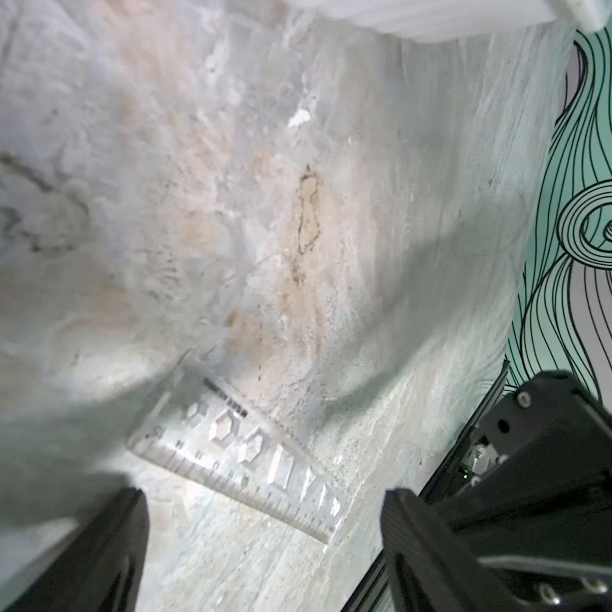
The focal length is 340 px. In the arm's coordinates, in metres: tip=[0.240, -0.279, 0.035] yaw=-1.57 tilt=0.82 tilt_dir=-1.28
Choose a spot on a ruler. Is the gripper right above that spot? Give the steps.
Ruler: at (204, 434)
Spot straight below the gripper: (202, 456)
Offset right in the picture ≈ 0.001 m
Offset up in the picture ≈ 0.007 m
Picture right, in the arm's axes = (cos(yaw), sin(yaw)) = (cos(-1.57), sin(-1.57)) = (0.001, -1.000)
Picture up, in the arm's axes = (-sin(yaw), cos(yaw)) = (1.000, 0.001)
Move = offset right * picture right + offset up * picture up = 0.001 * (0.001, -1.000) + 0.007 * (1.000, 0.001) = (0.007, -0.001) m
New position = tip + move = (0.240, -0.279) + (0.007, -0.001) = (0.247, -0.280) m
Length of the move = sqrt(0.007^2 + (-0.001)^2) = 0.007 m
Lined up (within 0.02 m)? 0.007 < 0.02, so yes
